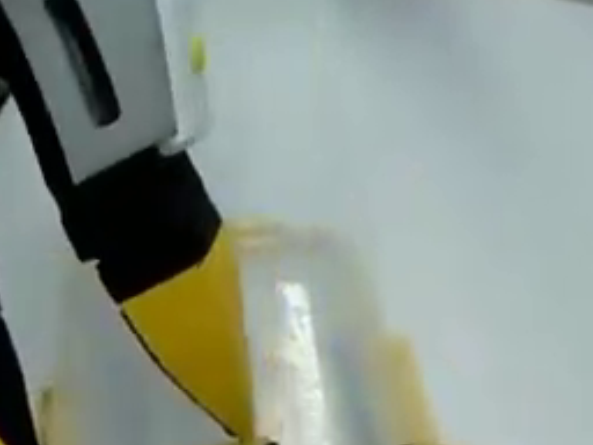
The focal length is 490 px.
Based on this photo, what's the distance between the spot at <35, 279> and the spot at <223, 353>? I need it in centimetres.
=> It's about 20.6 cm.
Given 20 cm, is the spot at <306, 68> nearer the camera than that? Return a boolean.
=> False
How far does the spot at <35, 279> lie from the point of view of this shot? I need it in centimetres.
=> 25.2 cm, roughly.
